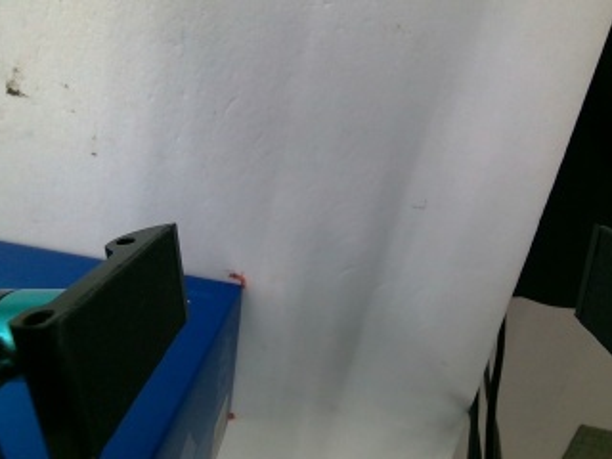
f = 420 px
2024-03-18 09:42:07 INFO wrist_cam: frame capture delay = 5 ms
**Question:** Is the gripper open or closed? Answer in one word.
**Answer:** Open

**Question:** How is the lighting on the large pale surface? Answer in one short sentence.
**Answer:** The light on it is soft and uneven, with faint shadowy bands.

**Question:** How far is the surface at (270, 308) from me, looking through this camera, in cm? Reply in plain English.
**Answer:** In this image, the depth of the surface at (270, 308) is roughly 23.0 centimeters.

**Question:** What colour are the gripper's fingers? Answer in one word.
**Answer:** Black

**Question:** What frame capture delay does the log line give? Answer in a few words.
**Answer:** 5 ms

